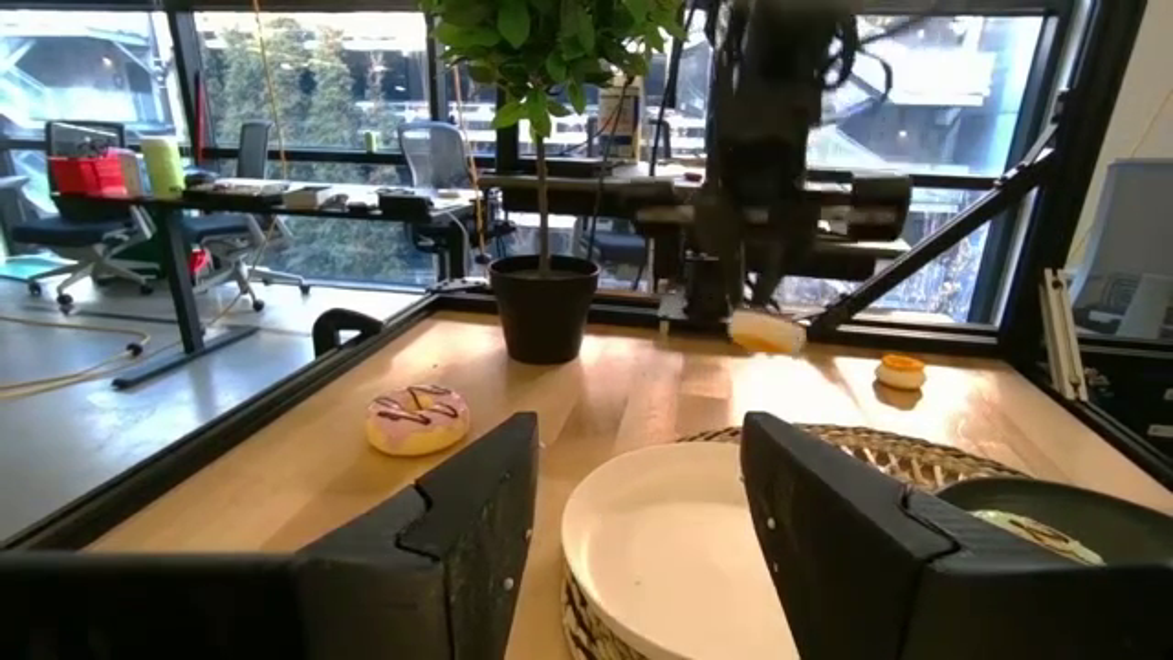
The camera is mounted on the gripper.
### What's the donut at x=416, y=415's width (millimetres)?
about 74 mm

### Where along the depth axis is the black plate, counting from the camera (millimetres)?
about 339 mm

### What distance is there between the black plate at x=1122, y=530 and the donut at x=416, y=415 (millimetres)?
about 449 mm

